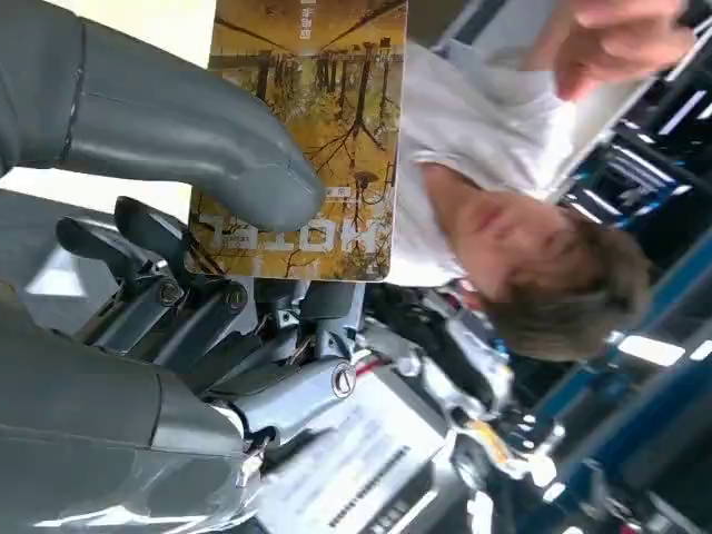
**Is the distance from the camera to the surface at <704, 470> greater than the distance to the surface at <569, 403>?**
no

**Using depth, how far is the surface at <620, 468> from the surface at <704, 470>? In m, please. No need to be exact.**
0.6 m

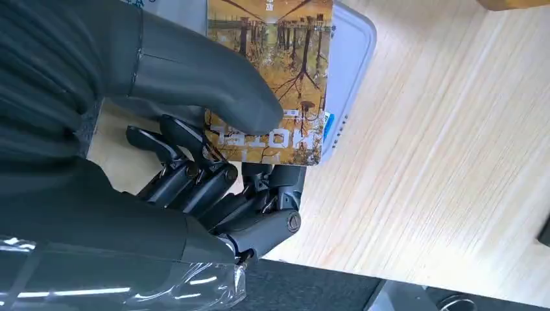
**Is the distance from the camera to the surface at <485, 144> greater than the distance to the surface at <421, 80>?**
yes

**Using depth, how far is the surface at <421, 80> from the surface at <485, 144>? In m, please. No need to be exact.**
0.1 m

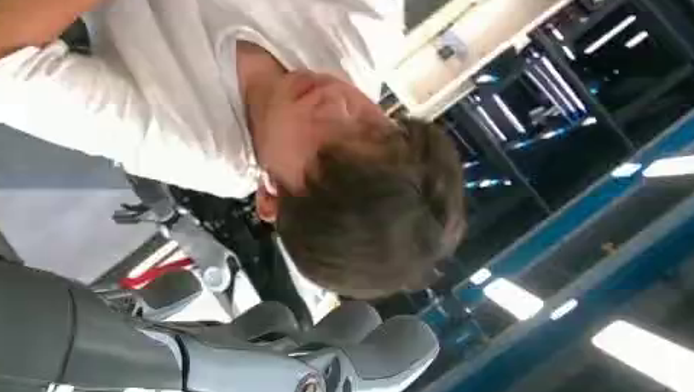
**Is the distance from the camera to the surface at <557, 362> greater than the distance to the surface at <220, 100>?**
yes

**Using depth, how far is the surface at <520, 168> from the surface at <680, 80>? In m, please. No need to be exact.**
1.6 m

